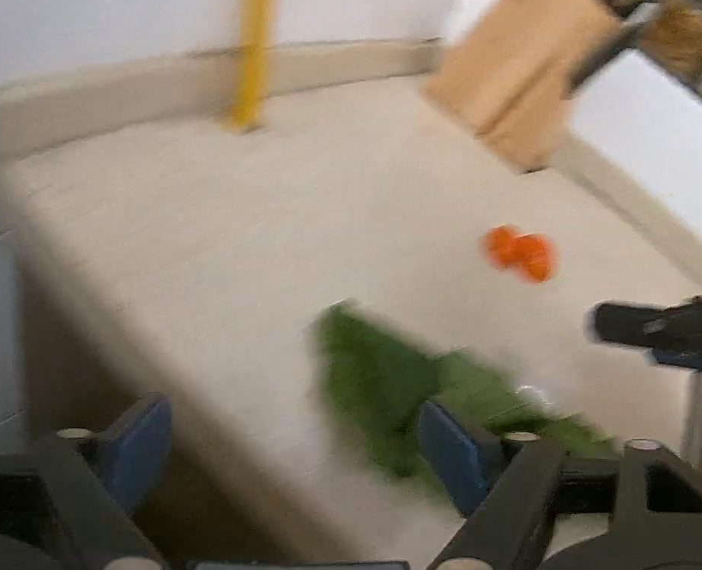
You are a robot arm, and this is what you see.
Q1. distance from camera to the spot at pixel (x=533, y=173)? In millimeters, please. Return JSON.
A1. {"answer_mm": 578}

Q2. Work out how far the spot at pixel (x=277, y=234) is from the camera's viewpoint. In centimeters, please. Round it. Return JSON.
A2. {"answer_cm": 33}

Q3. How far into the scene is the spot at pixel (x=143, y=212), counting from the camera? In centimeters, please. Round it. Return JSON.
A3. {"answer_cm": 30}

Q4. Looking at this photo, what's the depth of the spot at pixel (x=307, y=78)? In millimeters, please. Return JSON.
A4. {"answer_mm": 484}

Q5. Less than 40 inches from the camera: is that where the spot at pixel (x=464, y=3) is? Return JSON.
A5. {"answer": true}

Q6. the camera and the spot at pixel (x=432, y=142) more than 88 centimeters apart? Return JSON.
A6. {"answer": false}

